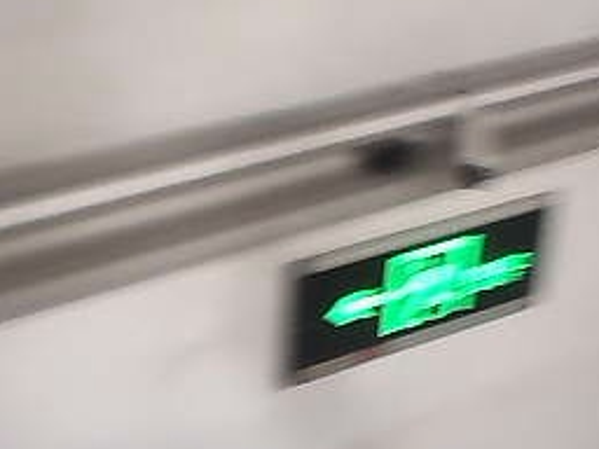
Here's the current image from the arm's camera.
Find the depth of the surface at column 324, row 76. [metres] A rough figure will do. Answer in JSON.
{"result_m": 0.7}
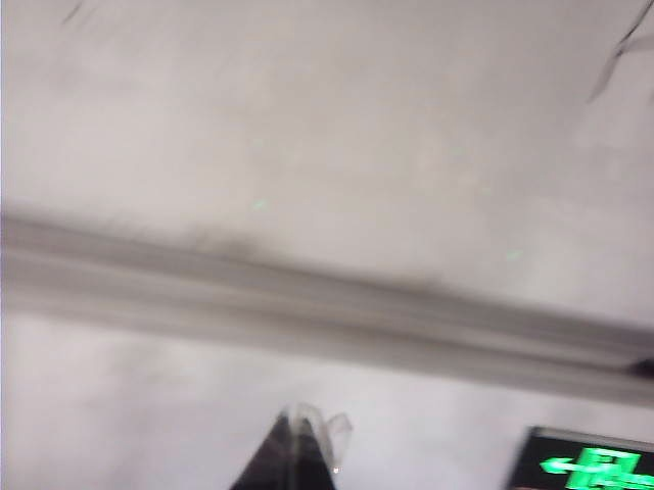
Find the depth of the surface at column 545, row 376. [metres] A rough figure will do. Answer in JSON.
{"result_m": 0.5}
